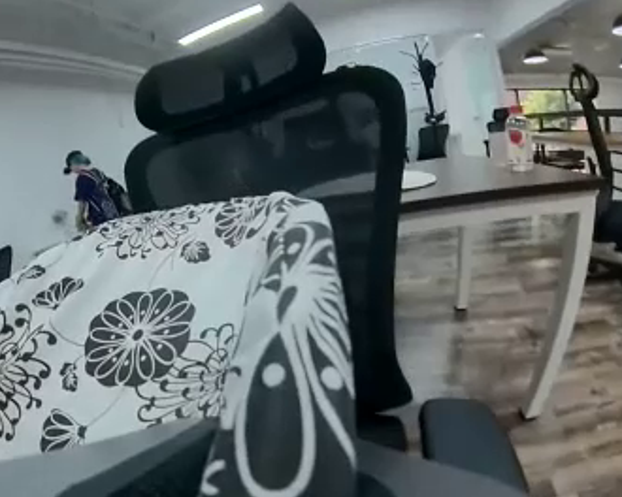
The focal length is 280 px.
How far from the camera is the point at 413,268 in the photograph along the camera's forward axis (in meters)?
1.894

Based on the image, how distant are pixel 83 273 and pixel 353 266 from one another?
0.332 m

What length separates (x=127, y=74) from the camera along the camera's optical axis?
8.950 ft

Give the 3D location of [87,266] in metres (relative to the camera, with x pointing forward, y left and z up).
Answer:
(0.196, 0.192, -0.012)

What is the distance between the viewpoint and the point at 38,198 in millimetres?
1823

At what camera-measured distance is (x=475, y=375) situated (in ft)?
3.249

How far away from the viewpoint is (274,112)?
42.3 cm

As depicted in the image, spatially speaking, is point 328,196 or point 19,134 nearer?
point 328,196

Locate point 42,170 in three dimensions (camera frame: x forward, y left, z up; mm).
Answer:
(1874, 2435, 830)

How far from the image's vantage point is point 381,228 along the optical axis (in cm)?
39.7

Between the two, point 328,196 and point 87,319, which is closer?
point 87,319

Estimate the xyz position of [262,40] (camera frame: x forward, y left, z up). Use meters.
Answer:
(0.399, 0.058, 0.330)

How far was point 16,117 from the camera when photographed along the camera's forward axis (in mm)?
1602

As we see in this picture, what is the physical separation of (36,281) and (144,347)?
138 millimetres

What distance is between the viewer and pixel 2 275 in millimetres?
1066

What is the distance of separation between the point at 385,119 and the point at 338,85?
84 millimetres

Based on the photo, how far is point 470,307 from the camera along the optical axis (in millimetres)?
1390

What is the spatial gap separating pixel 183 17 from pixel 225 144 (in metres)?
4.119

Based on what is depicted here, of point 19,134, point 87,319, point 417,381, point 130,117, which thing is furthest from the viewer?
point 130,117

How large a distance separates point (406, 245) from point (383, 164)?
1.992 metres

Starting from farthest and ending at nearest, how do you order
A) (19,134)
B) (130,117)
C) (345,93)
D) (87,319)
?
(130,117), (19,134), (345,93), (87,319)

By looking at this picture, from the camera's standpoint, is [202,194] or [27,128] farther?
[27,128]

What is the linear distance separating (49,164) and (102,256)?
2.987 m
